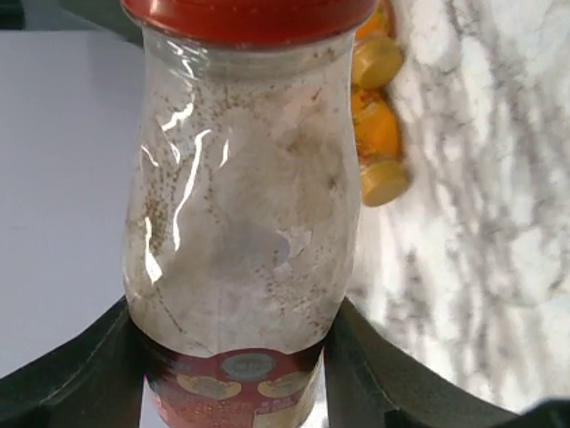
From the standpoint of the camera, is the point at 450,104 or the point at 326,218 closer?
the point at 326,218

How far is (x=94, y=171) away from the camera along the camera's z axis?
69.2 centimetres

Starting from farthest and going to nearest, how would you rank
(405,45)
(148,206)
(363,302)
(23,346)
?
1. (23,346)
2. (363,302)
3. (405,45)
4. (148,206)

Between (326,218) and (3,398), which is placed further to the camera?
(326,218)

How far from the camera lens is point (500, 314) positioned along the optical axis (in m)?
0.355

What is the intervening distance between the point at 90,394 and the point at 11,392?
13mm

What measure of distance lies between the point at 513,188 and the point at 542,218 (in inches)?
1.10

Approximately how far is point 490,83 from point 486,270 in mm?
124

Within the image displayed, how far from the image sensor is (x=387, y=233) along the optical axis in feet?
1.543

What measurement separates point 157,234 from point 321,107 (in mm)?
37

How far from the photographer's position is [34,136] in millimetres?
668

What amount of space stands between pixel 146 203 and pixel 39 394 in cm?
3.6

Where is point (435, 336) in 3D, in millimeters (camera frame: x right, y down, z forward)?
(117, 96, 415)

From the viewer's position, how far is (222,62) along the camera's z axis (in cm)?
7.6

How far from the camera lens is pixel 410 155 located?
0.435 metres

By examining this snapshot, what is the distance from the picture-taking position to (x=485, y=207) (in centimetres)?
36.4

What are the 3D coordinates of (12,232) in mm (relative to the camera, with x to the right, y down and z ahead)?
(-342, 23, 649)

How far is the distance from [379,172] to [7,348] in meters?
0.511

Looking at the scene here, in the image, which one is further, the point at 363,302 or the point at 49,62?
the point at 49,62

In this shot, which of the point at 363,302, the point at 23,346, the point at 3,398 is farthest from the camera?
the point at 23,346

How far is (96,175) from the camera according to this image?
2.274ft

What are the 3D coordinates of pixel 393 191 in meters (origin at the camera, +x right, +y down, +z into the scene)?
(0.087, -0.018, 0.433)

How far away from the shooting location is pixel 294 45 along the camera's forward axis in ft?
0.243
